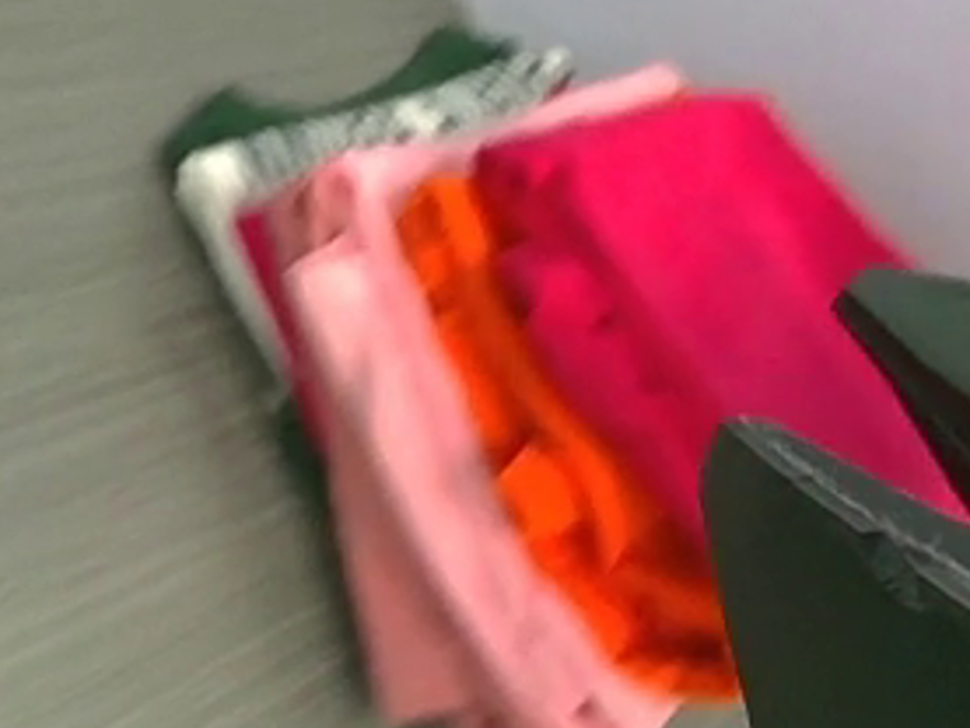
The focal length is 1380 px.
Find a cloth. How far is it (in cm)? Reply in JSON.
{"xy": [607, 547], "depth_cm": 41.0}
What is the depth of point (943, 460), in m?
0.361
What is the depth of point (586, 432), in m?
0.419
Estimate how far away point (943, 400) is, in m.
0.348
